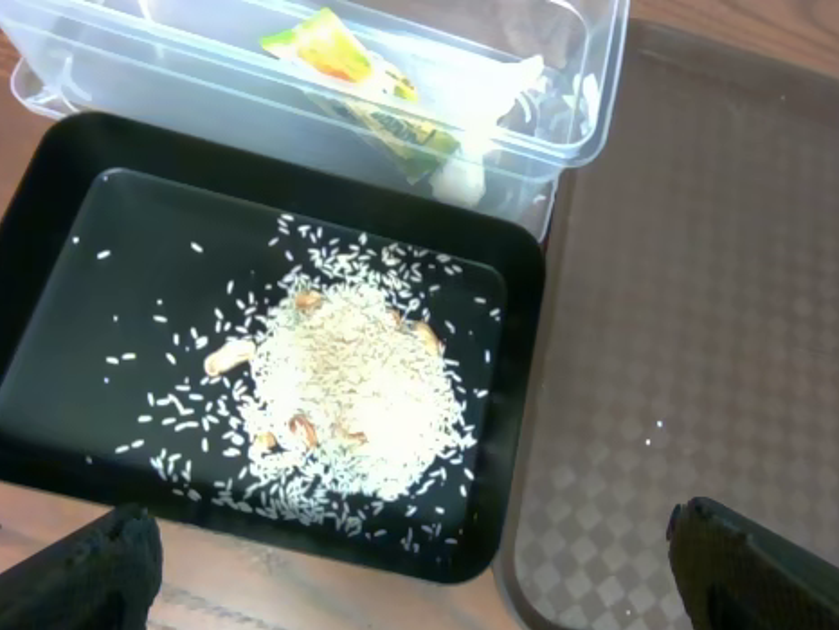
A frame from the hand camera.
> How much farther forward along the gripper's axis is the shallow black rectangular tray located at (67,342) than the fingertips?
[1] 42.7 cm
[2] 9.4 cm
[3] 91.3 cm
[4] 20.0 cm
4
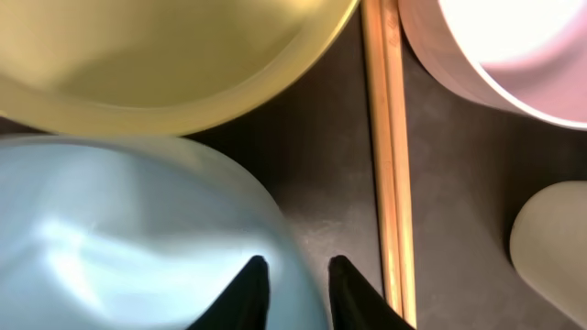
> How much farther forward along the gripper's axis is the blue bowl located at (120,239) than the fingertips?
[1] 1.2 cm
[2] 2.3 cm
2
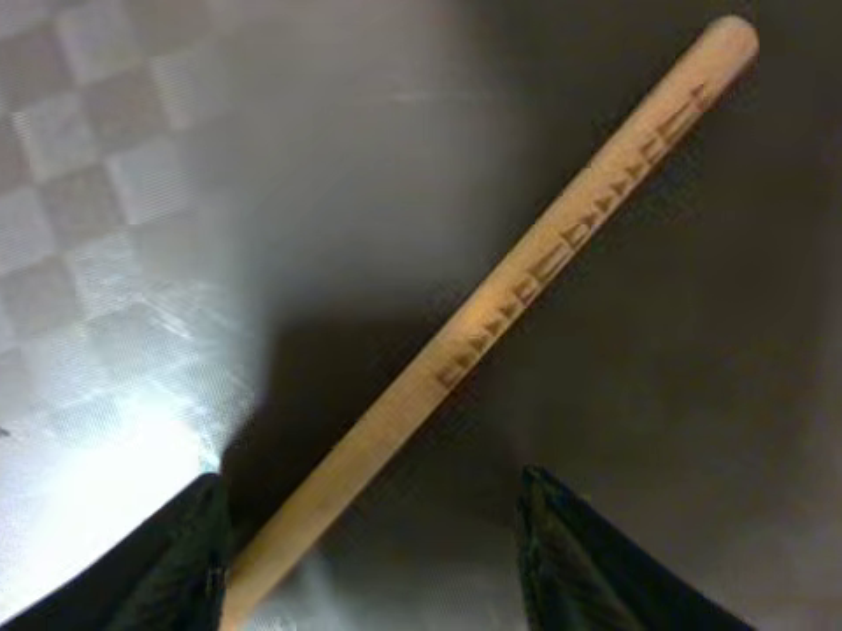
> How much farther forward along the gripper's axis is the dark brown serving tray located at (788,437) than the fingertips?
0.9 cm.
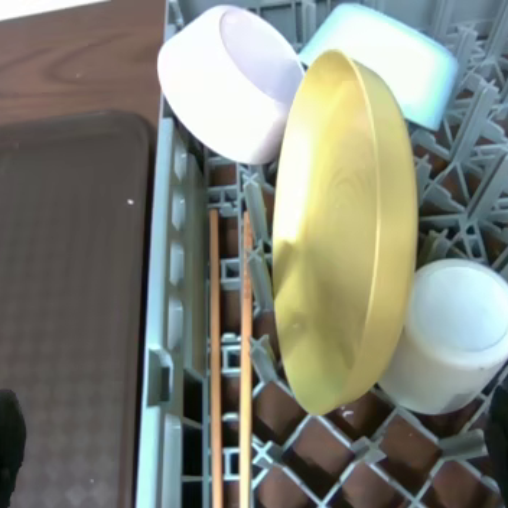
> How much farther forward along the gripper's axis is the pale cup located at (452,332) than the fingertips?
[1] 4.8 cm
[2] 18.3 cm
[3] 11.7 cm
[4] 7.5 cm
3
